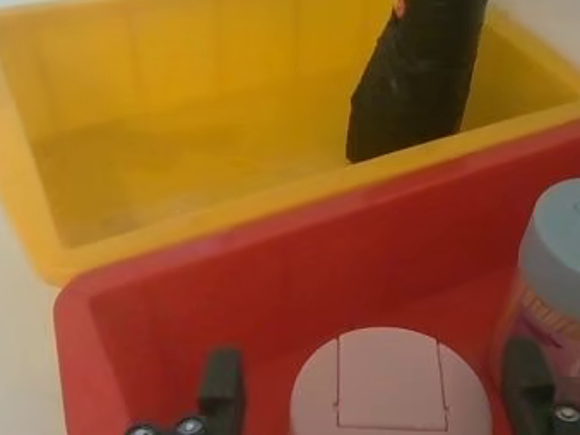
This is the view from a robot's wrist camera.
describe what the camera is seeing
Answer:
A yellow bin with a dark object in it sits behind a red bin holding a container with a pale pink lid and one with a blue-grey lid, with black gripper fingers at the bottom edge.
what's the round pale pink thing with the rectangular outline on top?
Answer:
a container's flip-top lid
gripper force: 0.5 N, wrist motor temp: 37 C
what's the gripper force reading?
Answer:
The gripper force reads 0.5 N.
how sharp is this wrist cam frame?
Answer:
a bit soft and blurry
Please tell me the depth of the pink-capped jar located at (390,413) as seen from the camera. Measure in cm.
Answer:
~16 centimetres
